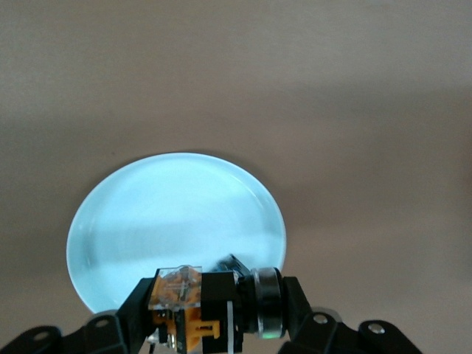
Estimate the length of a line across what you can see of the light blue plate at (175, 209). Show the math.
True size ~ 17.3 cm
Opposite edges: (66, 249), (272, 198)
Size in the image = sqrt((272 - 66)**2 + (249 - 198)**2) = 212 px
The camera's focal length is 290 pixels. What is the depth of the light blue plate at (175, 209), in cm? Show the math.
Distance from the camera = focal length * true size / size in the image = 290 * 17.3 / 212 = 23.7 cm
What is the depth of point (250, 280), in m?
0.14
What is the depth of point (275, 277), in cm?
14.2
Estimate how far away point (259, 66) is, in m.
0.23
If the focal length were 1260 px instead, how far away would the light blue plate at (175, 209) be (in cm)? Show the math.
Distance from the camera = focal length * true size / size in the image = 1260 * 17.3 / 212 = 102.8 cm
